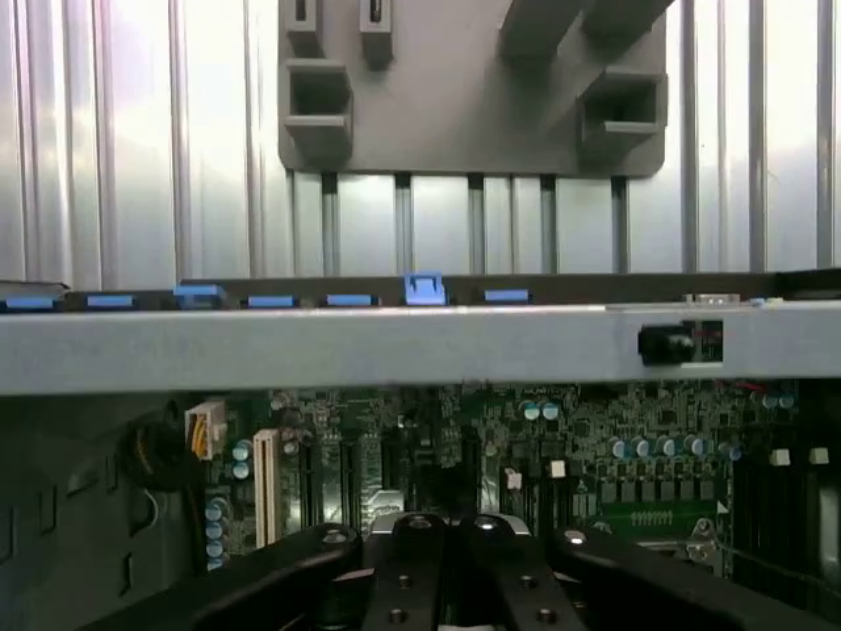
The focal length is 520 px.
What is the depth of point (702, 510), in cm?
27.0
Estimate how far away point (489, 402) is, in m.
0.27
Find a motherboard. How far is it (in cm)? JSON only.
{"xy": [632, 460], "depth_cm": 26.8}
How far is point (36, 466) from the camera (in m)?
0.15
